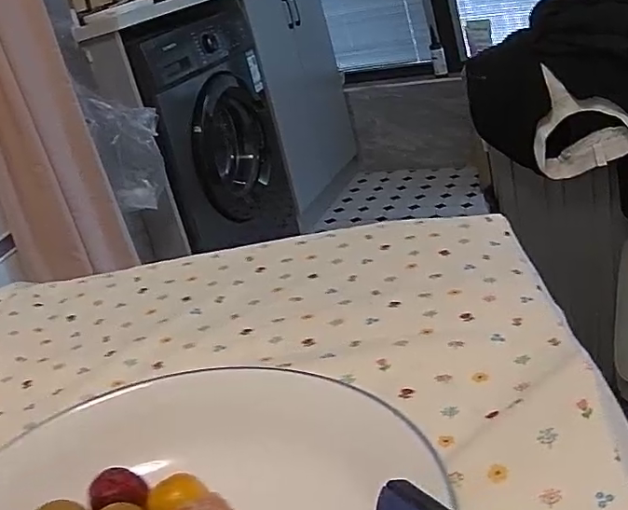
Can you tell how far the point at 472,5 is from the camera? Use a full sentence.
From the viewpoint of this photo, the point at 472,5 is 8.4 ft away.
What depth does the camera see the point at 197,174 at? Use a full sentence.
The point at 197,174 lies at roughly 5.9 ft from the camera.
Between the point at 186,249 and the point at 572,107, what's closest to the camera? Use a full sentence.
Comparing the point at 186,249 and the point at 572,107, the smaller distance from the camera belongs to the point at 572,107.
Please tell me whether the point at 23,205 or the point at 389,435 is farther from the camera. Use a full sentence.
In this photo, of the point at 23,205 and the point at 389,435, the more distant one is the point at 23,205.
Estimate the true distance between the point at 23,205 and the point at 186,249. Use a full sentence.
The vector from the point at 23,205 to the point at 186,249 has a length of 1.8 ft.
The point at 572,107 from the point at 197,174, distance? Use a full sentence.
As the crow flies, the point at 572,107 to the point at 197,174 is 3.5 ft.
